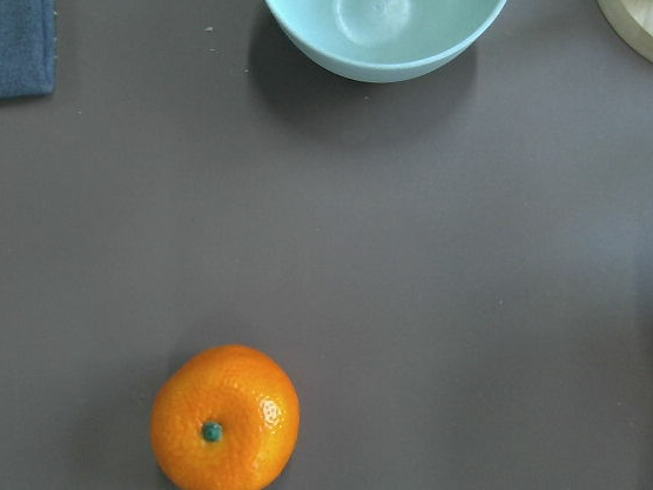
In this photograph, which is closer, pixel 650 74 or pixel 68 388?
pixel 68 388

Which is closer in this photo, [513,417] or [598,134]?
[513,417]

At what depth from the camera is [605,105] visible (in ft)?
1.05

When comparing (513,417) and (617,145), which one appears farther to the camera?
(617,145)

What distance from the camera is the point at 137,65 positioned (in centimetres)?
33.0

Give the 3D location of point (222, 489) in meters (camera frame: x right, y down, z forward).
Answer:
(-0.047, 0.110, 0.243)

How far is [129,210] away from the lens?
1.037 feet

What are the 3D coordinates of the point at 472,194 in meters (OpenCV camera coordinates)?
(0.084, -0.029, 0.314)

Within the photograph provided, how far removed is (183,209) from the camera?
12.43 inches

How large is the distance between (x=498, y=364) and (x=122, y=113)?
262mm

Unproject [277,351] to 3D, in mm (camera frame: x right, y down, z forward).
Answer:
(-27, 60, 302)

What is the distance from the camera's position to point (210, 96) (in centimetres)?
32.6

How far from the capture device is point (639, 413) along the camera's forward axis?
0.29 m

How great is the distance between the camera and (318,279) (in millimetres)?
308

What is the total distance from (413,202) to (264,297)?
0.10 meters

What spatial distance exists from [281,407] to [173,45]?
224 millimetres

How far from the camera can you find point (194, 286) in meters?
0.31

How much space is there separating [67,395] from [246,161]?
16.5 cm

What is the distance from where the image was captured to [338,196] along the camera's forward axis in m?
0.32

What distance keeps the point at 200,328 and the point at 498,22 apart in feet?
0.83

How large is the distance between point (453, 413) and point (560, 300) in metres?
0.09
